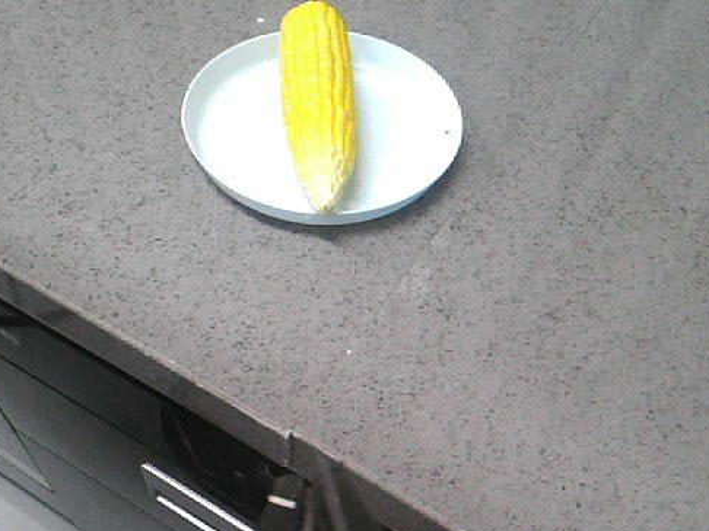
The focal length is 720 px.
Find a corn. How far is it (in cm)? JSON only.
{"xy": [318, 108], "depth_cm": 43.7}
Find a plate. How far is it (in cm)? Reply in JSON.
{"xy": [410, 123], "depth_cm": 50.1}
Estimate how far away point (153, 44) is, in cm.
54.7
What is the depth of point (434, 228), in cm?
45.1
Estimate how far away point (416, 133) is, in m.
0.495
